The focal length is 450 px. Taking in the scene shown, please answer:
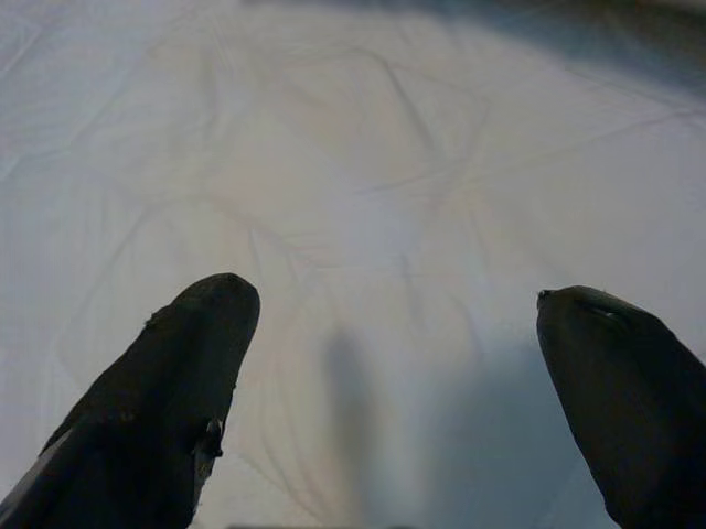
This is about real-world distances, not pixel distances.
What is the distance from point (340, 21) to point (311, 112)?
6.1 centimetres

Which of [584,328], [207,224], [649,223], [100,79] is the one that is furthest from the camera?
[100,79]

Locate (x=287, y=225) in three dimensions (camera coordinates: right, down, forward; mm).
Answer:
(-33, -19, 216)

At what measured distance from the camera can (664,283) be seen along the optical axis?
15.8 centimetres

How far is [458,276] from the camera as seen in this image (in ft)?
0.593

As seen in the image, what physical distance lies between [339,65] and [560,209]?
13.7cm

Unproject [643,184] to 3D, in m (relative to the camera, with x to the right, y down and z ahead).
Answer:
(0.107, -0.030, 0.169)

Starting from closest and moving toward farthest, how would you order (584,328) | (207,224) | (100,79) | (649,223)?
(584,328) < (649,223) < (207,224) < (100,79)

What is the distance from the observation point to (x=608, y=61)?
18.8 centimetres

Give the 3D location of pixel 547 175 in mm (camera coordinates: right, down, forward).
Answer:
(76, -36, 181)

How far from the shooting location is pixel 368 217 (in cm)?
20.2

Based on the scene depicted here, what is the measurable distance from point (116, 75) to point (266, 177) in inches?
6.52

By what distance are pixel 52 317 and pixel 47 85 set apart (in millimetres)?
191

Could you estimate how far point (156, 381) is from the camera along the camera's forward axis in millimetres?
64

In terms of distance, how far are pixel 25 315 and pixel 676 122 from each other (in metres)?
0.331

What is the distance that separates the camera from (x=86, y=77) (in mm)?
319

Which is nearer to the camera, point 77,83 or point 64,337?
point 64,337

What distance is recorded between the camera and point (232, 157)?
244 mm

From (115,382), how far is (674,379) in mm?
80

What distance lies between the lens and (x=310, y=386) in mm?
186

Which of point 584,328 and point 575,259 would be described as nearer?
point 584,328

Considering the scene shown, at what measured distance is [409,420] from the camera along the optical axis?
6.71 inches

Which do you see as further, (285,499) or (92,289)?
(92,289)
